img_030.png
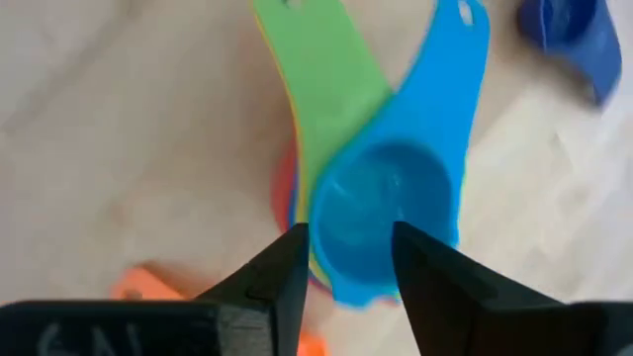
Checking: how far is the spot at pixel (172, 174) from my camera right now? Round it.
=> 6 inches.
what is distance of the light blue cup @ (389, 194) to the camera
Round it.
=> 5 inches.
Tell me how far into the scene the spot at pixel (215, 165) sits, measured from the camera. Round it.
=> 6 inches.
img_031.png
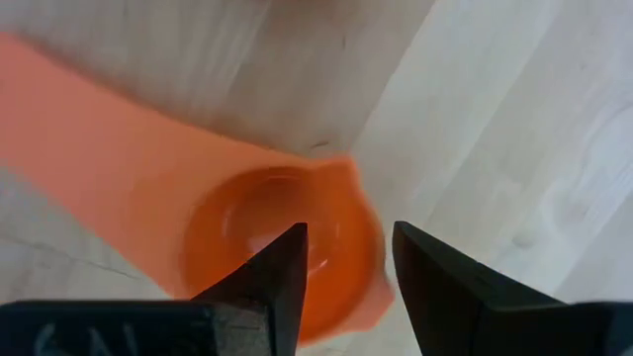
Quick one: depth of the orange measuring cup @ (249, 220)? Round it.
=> 5 inches.
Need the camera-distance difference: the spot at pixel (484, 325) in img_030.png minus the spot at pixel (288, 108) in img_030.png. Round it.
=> -4 inches.
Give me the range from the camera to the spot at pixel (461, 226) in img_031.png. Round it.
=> 6 inches.
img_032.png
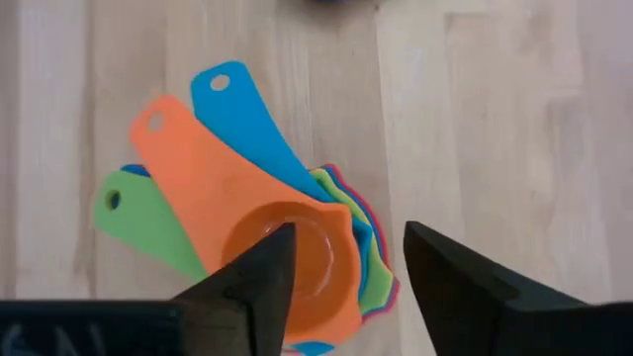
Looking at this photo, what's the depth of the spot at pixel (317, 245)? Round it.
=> 5 inches.
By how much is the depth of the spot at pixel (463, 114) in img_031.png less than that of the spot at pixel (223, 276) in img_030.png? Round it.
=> 2 inches.
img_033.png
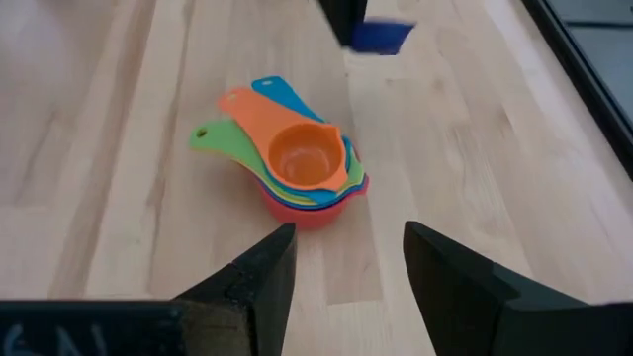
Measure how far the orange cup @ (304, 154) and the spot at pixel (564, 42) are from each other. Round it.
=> 16 inches.
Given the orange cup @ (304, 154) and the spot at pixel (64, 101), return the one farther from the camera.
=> The spot at pixel (64, 101).
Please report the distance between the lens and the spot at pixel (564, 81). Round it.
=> 16 inches.
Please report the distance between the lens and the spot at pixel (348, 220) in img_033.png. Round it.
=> 11 inches.
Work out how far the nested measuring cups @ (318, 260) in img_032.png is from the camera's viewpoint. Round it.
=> 5 inches.
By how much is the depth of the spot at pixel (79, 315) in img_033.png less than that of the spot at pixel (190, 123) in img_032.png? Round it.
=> 4 inches.
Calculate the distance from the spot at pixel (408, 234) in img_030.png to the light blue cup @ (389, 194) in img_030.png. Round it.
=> 2 inches.
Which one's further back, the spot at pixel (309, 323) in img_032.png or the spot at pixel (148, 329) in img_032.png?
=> The spot at pixel (309, 323) in img_032.png.
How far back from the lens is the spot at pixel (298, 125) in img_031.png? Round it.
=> 4 inches.
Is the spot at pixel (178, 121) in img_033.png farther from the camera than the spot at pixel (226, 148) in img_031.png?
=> Yes.
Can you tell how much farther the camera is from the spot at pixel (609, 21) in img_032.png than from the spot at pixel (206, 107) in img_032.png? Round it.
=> 3 inches.
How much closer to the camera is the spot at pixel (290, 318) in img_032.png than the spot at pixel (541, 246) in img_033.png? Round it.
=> 7 inches.
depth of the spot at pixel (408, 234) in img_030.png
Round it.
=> 4 inches.
